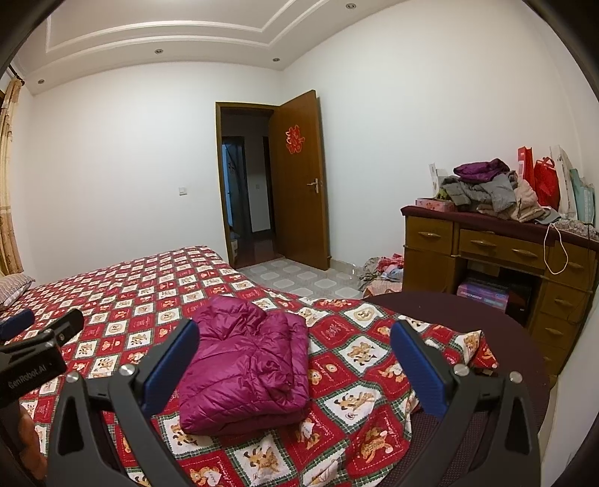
Input: the depth at the surface at x=223, y=87? Report lengths in m. Tell me briefly.
Output: It's roughly 2.12 meters from the lens.
Input: the depth at the surface at x=203, y=141? Report lengths in m. Tell me briefly.
Output: It's roughly 2.13 meters from the lens.
Input: the depth at the surface at x=304, y=227? Report lengths in m. Tell me briefly.
Output: It's roughly 2.68 meters from the lens.
Input: the depth at the surface at x=212, y=401? Report lengths in m. Tell me briefly.
Output: It's roughly 0.28 meters from the lens.
Input: the depth at the surface at x=286, y=284? Report lengths in m. Tell me briefly.
Output: It's roughly 2.28 meters from the lens.
Input: the depth at the surface at x=260, y=266? Report lengths in m. Tell me briefly.
Output: It's roughly 2.90 meters from the lens.
